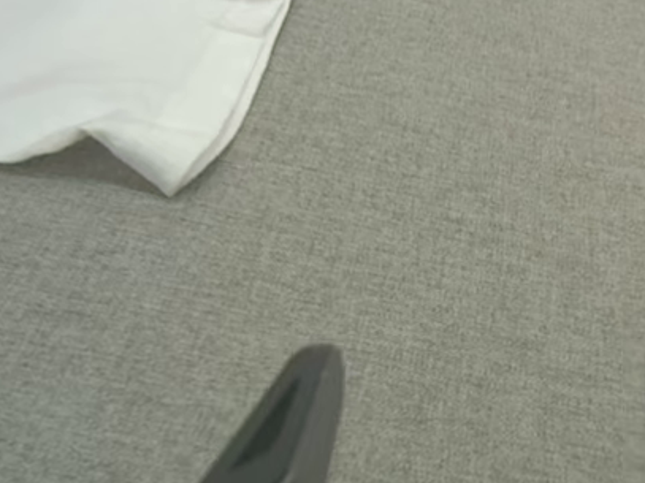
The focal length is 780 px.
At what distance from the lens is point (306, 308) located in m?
0.187

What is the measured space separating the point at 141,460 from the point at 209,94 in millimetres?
113

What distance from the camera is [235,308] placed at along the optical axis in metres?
0.186

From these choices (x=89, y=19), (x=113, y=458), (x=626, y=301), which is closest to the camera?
(x=113, y=458)

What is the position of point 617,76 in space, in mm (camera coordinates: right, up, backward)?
(105, 60, -271)

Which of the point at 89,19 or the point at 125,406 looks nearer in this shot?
the point at 125,406

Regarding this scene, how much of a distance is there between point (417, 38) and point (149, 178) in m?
0.118

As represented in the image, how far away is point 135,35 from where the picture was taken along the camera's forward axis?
0.841 feet

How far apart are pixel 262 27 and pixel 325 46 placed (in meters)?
0.021

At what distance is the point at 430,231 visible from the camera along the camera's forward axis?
0.675ft

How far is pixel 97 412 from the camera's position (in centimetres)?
16.8

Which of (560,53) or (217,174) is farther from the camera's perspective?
(560,53)

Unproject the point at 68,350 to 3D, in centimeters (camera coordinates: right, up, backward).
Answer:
(-5.4, -2.4, -17.8)

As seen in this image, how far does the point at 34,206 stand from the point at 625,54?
8.20 inches

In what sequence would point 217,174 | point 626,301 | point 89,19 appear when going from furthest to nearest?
point 89,19, point 217,174, point 626,301

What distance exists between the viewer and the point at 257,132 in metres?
0.232

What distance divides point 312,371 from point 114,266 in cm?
10.7

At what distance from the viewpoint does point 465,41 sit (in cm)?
28.1

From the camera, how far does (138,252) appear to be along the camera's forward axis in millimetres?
197

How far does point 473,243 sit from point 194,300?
7.2 centimetres

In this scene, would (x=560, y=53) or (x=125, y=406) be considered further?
(x=560, y=53)

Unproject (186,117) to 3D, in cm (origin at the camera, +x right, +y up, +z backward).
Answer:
(-3.5, 3.3, -22.2)

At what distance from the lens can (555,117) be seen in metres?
0.248
